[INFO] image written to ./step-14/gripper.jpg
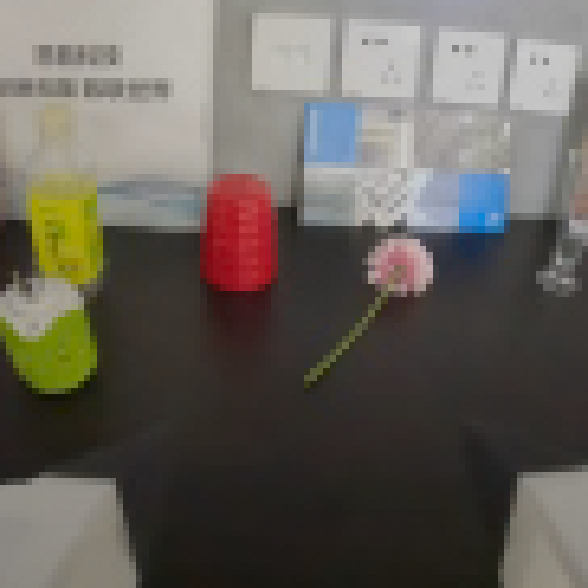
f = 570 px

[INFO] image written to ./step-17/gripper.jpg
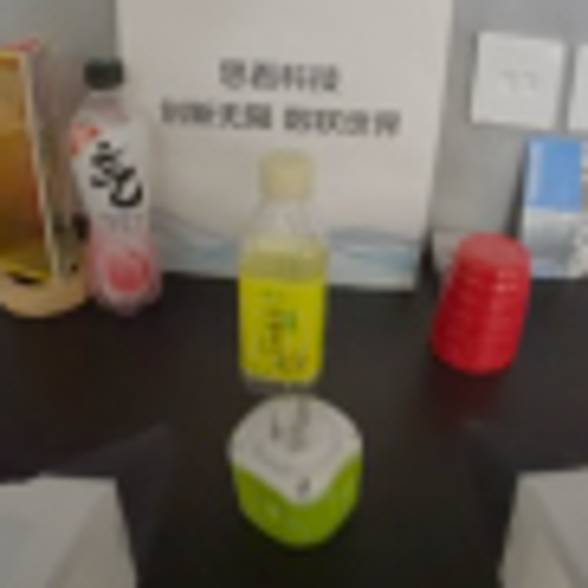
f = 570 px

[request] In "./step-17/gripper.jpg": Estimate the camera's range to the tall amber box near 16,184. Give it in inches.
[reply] About 16.4 inches.
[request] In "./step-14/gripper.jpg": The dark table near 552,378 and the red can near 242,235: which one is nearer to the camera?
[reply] The dark table.
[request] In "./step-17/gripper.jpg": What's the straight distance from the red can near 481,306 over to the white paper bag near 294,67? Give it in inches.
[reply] About 8.9 inches.
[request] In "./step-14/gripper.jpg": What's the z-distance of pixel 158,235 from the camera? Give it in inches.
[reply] About 23.5 inches.
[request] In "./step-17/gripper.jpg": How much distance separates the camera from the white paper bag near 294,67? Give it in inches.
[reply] About 15.5 inches.
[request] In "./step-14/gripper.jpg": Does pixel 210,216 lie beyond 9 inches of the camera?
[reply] Yes.
